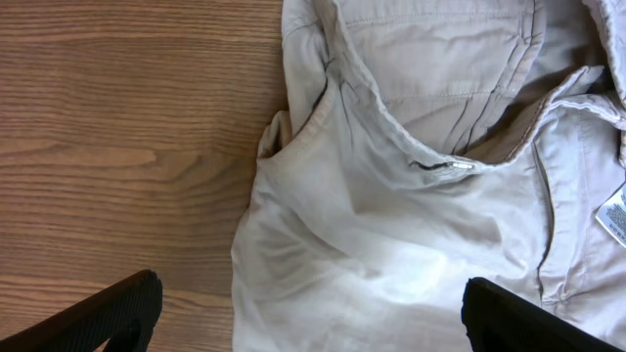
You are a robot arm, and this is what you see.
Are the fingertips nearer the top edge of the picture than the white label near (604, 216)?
No.
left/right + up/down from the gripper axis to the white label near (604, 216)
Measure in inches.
It's 9.1 inches right and 2.6 inches down.
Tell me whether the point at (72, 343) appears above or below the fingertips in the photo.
The point at (72, 343) appears below the fingertips in the photo.
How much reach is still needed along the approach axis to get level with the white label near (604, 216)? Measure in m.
I'd say 0.140 meters.
